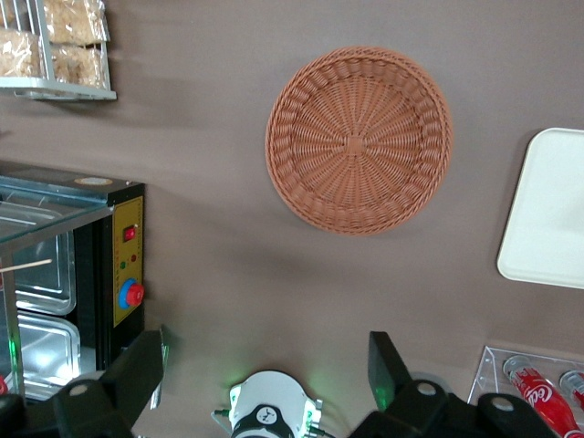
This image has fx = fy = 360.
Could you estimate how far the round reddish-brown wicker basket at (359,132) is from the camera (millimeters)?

592 mm from the camera.

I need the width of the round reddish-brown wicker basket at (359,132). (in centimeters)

About 29 cm across.

